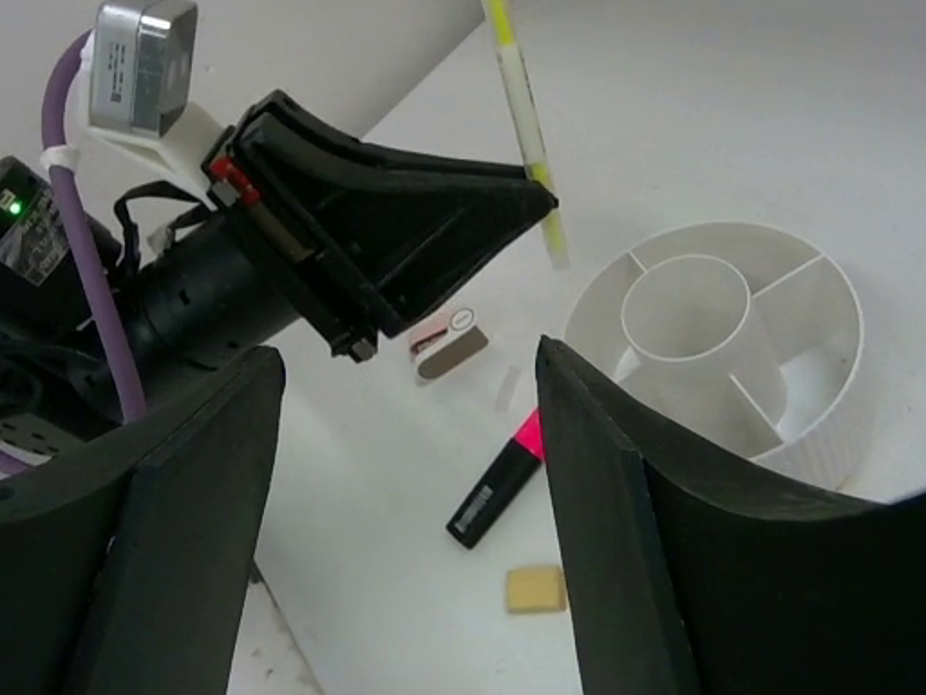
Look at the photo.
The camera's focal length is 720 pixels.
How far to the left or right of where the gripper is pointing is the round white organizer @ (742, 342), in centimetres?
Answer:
14.6 right
